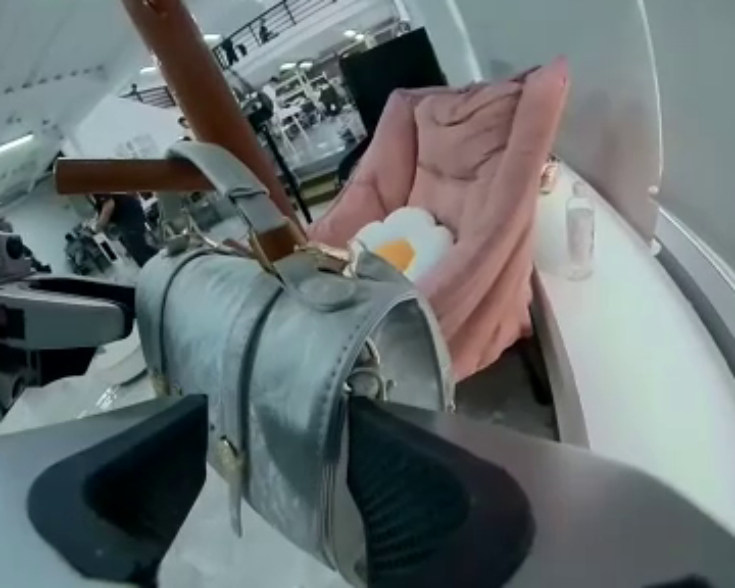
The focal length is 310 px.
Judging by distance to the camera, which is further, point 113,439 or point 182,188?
point 182,188

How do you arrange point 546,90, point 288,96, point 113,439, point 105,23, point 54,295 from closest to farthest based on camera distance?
point 113,439 < point 54,295 < point 546,90 < point 105,23 < point 288,96

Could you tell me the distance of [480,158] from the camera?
0.670 meters

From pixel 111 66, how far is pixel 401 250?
444.8 cm

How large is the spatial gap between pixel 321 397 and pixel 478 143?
721 mm

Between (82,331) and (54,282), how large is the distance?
2.25 inches

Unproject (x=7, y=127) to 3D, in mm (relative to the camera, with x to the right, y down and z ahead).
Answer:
(-4179, -1896, 1678)

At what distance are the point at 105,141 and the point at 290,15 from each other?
14.729ft

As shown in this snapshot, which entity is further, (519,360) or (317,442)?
(519,360)

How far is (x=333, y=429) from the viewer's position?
103 mm

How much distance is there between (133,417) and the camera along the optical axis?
0.236 ft

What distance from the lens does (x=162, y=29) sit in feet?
0.317

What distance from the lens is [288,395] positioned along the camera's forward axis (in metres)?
0.104

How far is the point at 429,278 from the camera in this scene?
59.0 cm

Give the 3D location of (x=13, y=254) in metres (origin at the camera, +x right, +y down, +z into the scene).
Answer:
(-0.252, -0.019, 0.128)

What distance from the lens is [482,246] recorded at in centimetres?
54.0

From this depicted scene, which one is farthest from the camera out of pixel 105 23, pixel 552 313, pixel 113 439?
pixel 105 23

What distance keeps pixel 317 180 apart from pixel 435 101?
249.2 cm

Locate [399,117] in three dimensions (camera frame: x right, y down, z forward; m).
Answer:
(0.120, -0.531, 0.868)

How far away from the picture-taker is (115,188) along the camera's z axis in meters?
0.108

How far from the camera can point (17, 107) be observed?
156.7 centimetres

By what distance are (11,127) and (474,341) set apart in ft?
16.347

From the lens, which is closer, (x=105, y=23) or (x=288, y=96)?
(x=105, y=23)
